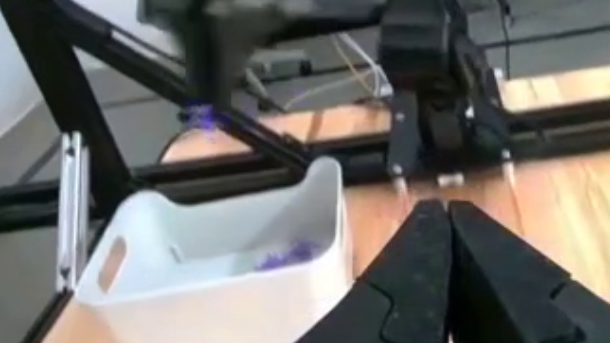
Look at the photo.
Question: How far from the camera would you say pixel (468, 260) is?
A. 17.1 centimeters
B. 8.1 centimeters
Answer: B. 8.1 centimeters

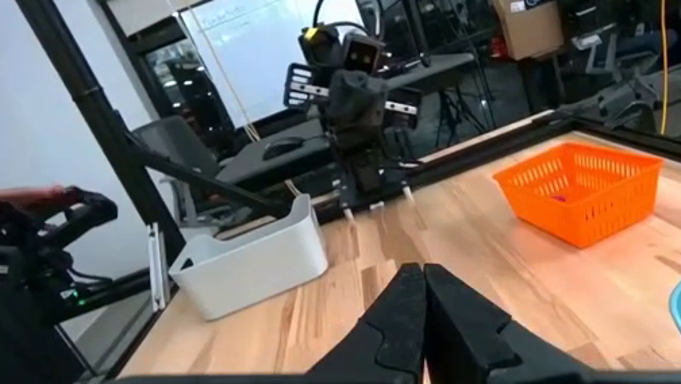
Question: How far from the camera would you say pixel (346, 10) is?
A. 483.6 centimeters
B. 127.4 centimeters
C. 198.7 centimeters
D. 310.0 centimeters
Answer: D. 310.0 centimeters

